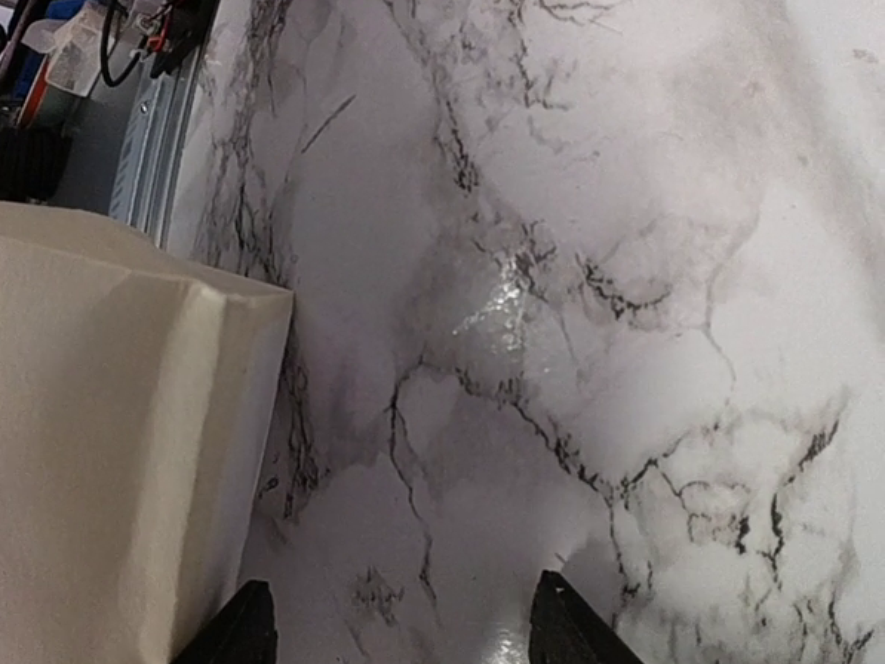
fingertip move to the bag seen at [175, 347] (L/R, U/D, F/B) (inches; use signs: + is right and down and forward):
-2, -2, 0
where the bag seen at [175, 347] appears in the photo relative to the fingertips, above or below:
above
